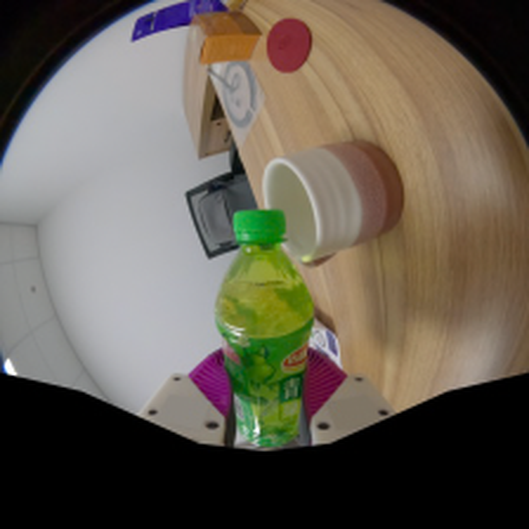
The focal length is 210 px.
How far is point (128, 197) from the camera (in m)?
1.199
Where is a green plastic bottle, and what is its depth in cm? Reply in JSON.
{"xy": [263, 310], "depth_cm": 9.0}
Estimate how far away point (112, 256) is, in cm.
121.4
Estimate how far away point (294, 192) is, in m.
0.149
